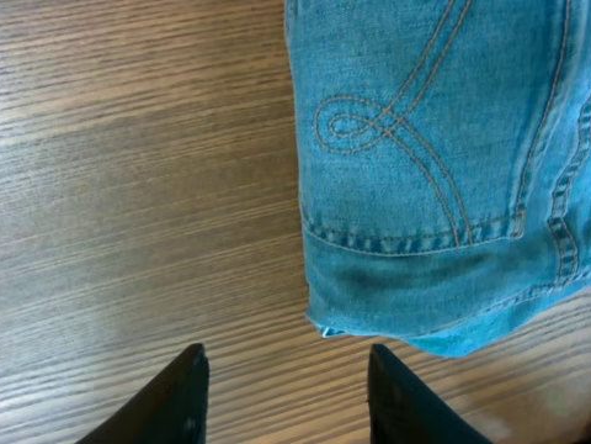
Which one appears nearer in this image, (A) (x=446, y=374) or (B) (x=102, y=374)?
(B) (x=102, y=374)

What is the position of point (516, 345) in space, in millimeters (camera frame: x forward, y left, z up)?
(304, -169, -95)

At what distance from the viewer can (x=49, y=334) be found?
0.215 metres

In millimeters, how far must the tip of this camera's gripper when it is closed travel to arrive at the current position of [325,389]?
196

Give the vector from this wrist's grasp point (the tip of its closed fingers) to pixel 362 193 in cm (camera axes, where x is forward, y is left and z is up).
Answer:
(10.8, -3.6, 4.9)

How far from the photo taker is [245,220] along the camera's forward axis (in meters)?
0.221

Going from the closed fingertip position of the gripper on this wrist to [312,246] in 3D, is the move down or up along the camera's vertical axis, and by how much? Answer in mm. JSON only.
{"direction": "up", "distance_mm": 21}

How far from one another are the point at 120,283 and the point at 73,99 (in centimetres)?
9.6

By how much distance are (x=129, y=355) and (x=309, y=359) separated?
0.111 metres

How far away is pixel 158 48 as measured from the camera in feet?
0.606

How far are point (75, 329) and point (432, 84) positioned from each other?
22.7 centimetres

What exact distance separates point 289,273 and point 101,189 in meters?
0.112

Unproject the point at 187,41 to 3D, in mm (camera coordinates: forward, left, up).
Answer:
(187, 51, 85)

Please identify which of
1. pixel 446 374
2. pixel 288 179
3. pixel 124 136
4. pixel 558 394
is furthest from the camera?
pixel 558 394

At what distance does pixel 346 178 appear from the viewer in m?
0.200

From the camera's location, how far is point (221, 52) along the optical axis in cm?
19.1

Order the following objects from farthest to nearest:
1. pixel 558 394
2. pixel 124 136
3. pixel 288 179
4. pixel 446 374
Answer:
1. pixel 558 394
2. pixel 446 374
3. pixel 288 179
4. pixel 124 136

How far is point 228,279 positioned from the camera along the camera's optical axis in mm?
230

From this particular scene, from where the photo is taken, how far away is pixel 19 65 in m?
0.174

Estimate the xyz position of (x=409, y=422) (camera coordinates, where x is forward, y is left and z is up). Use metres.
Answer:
(0.065, -0.019, -0.033)

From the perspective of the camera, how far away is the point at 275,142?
0.211 meters

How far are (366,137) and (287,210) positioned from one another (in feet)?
0.197

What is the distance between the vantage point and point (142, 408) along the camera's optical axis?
0.217ft

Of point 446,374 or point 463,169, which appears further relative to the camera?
point 446,374

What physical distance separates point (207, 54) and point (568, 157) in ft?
0.677

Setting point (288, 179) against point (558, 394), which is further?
point (558, 394)

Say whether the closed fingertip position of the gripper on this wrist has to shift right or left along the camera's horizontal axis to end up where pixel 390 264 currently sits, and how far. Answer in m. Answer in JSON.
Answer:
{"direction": "right", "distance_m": 0.053}
